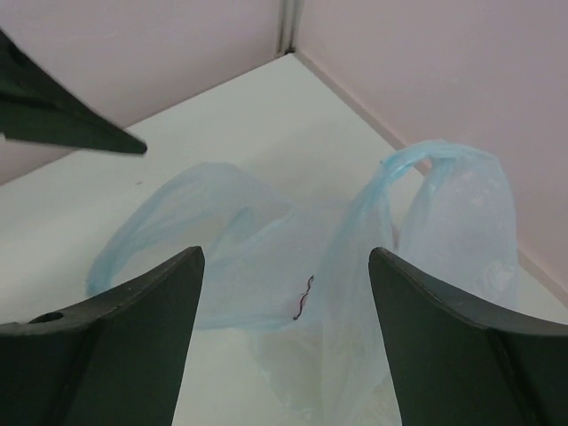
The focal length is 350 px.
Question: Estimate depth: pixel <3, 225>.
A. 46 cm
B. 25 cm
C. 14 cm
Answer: A.

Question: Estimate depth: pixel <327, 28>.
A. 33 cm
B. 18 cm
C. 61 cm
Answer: C.

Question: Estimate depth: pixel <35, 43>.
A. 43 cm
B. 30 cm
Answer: A.

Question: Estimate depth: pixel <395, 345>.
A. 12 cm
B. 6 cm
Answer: A.

